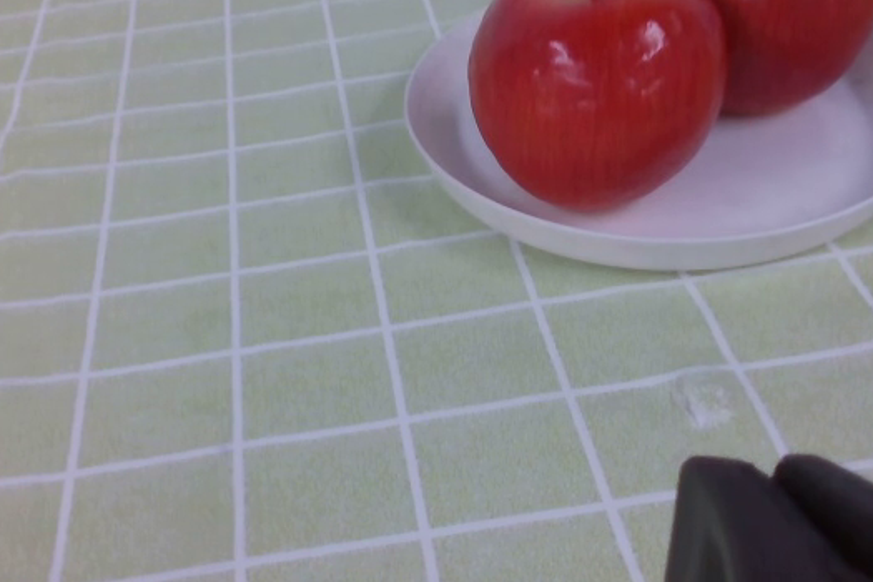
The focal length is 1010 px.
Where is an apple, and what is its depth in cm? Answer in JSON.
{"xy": [599, 52], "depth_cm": 29.9}
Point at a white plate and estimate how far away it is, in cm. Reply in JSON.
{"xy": [772, 188], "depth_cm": 35.0}
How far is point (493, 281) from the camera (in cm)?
33.4
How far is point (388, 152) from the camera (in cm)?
39.8
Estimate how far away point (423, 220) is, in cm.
36.3
